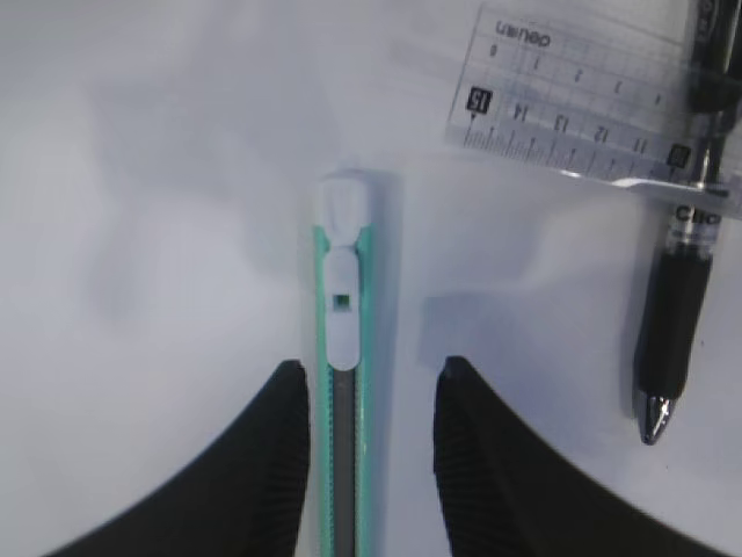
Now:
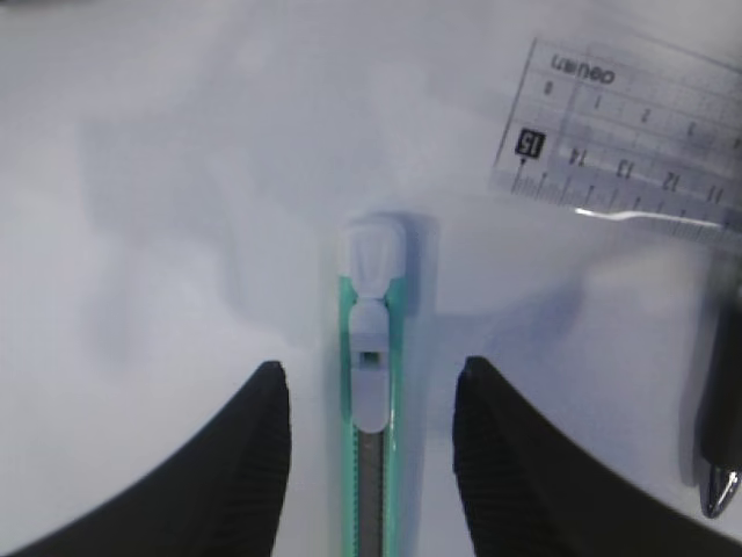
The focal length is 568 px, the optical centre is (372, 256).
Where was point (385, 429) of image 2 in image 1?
[357, 368]
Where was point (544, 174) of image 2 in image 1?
[492, 128]
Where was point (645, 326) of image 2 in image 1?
[584, 265]
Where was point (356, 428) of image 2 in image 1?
[331, 367]
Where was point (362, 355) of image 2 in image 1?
[335, 299]
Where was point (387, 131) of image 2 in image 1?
[352, 93]
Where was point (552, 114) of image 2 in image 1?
[497, 74]
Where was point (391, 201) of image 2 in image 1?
[357, 157]
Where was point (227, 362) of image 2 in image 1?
[208, 314]
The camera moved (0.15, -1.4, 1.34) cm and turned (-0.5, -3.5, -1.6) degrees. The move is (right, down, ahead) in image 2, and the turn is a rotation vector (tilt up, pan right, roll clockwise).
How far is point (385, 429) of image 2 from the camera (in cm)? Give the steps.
Same point in image 1: (357, 368)
Lens distortion: small
Corrected for the turn = (357, 368) rotated by (0.5, 3.5, 1.6) degrees = (389, 363)
Parallax in y = 363 − 429 = -66 px
Pixels from centre = 363 − 256 = 107 px
Depth = (focal length × move down − pixels from centre × move ahead) / parallax = (568 × (-1.4) − 107 × 1.34) / (-66) = (-795.2 − 143.38) / (-66) = -938.58 / (-66) = 14.2 cm
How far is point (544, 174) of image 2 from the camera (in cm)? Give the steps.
Same point in image 1: (492, 128)
Lens distortion: small
Corrected for the turn = (492, 128) rotated by (0.5, 3.5, 1.6) degrees = (533, 125)
Parallax in y = 125 − 174 = -49 px
Pixels from centre = 125 − 256 = -131 px
Depth = (focal length × move down − pixels from centre × move ahead) / parallax = (568 × (-1.4) − (-131) × 1.34) / (-49) = (-795.2 − (-175.54)) / (-49) = -619.66 / (-49) = 12.6 cm
